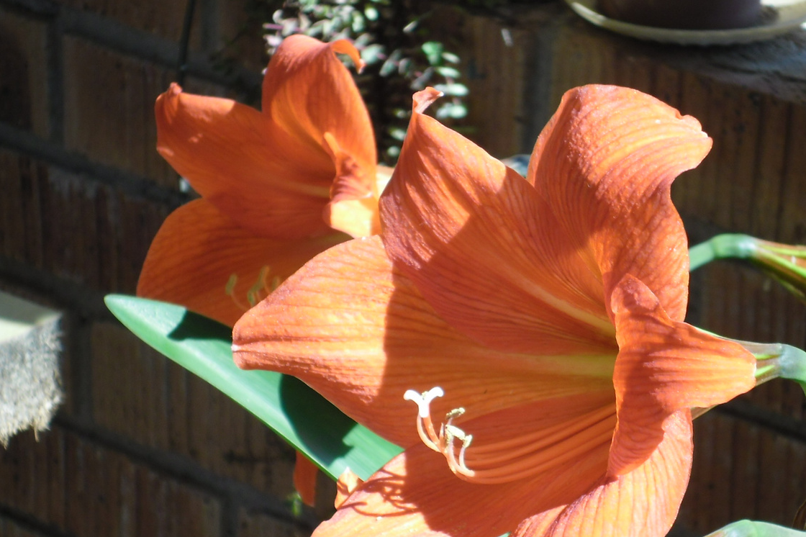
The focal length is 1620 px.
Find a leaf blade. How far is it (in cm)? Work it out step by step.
Location: (256, 386)
Endpoints: (109, 294), (378, 466)
Apparent span = sqrt((378 - 109)^2 + (466 - 294)^2) = 319 px
Physical span ≈ 8.9 cm
Distance = focal length * physical span / apparent span = 1620 * 8.9 / 319 = 45.2 cm
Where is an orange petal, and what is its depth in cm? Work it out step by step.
Location: (396, 350)
Endpoints: (253, 309), (595, 405)
Apparent span = sqrt((595 - 253)^2 + (405 - 309)^2) = 355 px
Physical span ≈ 9.0 cm
Distance = focal length * physical span / apparent span = 1620 * 9.0 / 355 = 41.1 cm
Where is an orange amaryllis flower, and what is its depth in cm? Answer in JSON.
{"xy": [512, 355], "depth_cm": 42.0}
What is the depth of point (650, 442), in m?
0.350
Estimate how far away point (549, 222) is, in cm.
38.0
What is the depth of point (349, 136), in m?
0.457
